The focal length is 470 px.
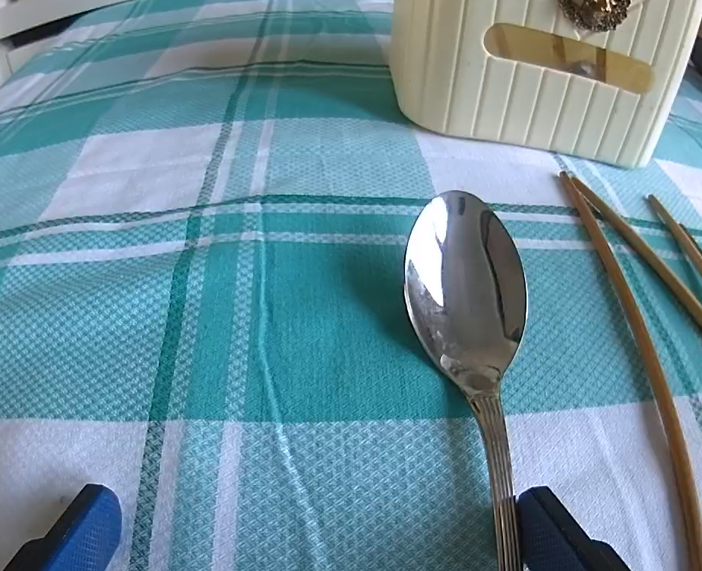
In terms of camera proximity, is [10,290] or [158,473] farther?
[10,290]

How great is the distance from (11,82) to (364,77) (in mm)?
341

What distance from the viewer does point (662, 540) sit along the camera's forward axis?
98mm

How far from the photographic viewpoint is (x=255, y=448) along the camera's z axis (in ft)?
0.374

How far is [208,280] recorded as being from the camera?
0.154 metres

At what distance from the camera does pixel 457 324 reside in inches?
5.46

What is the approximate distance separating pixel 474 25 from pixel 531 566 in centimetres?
21.3

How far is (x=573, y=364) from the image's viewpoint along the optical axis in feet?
0.458

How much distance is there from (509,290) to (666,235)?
0.127m

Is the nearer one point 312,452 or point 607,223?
point 312,452

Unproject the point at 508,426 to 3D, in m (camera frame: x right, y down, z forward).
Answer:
(0.045, 0.038, 0.123)

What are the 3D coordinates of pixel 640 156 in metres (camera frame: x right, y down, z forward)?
(0.169, -0.082, 0.232)

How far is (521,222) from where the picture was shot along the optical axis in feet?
0.618

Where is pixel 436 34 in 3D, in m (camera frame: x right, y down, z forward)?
(0.042, -0.121, 0.201)

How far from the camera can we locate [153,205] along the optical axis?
18.4 cm

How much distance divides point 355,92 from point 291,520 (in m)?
0.242

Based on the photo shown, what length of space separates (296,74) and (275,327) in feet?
0.695

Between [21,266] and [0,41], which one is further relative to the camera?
[0,41]

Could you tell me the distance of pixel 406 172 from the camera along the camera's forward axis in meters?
0.206

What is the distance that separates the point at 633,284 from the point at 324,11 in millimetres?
403

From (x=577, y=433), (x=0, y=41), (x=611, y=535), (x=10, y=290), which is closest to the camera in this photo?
(x=611, y=535)

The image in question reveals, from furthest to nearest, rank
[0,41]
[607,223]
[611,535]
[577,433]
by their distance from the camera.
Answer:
[0,41] > [607,223] > [577,433] > [611,535]

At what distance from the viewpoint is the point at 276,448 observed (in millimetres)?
115
